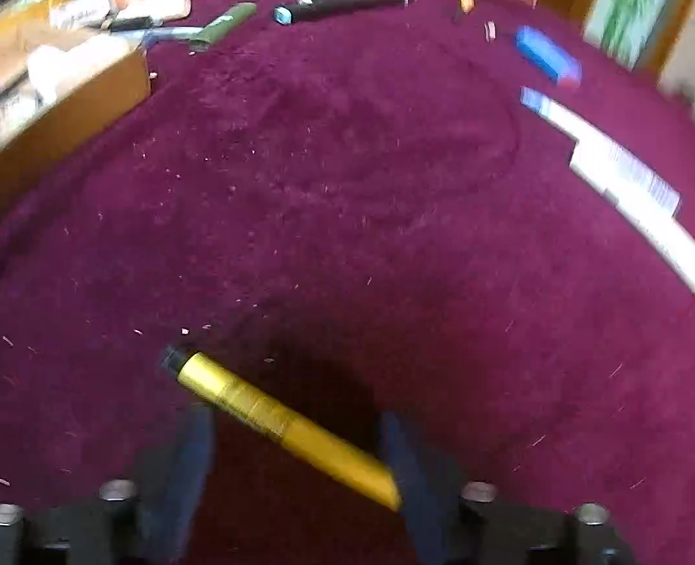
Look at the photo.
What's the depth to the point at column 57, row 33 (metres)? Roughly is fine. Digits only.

0.20

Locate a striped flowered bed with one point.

striped flowered bed not found

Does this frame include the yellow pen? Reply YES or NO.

YES

